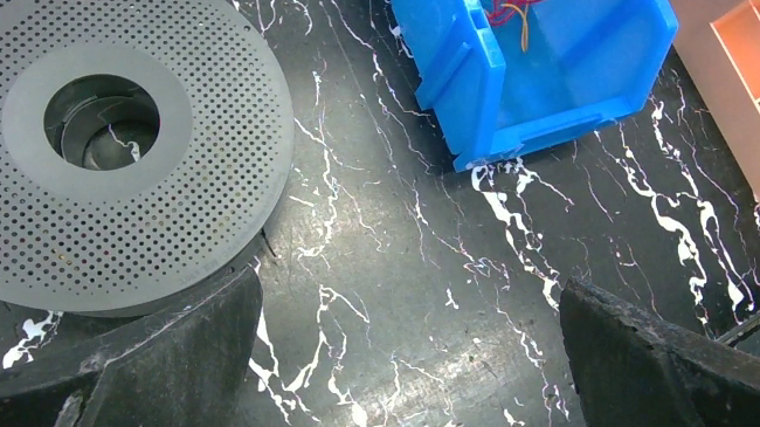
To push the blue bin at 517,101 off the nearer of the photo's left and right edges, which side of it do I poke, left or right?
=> Left
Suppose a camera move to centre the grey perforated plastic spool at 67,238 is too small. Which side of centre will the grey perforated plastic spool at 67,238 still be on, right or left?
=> Left
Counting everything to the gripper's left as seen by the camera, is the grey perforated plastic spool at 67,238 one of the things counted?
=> Yes
